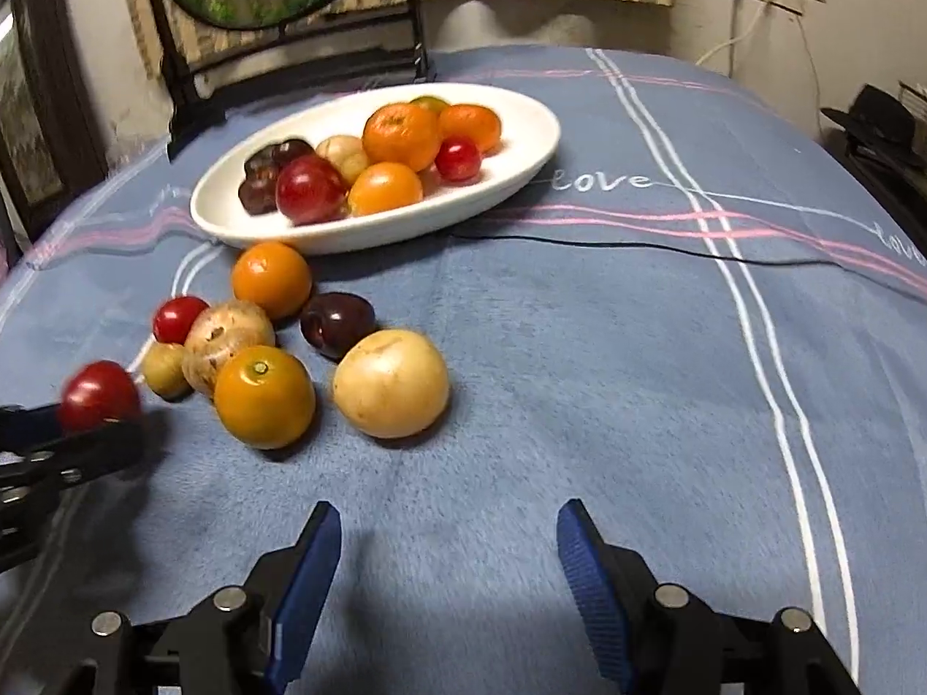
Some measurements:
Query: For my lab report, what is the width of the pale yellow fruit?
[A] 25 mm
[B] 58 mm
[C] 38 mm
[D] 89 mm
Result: C
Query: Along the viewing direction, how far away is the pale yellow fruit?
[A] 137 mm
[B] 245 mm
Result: A
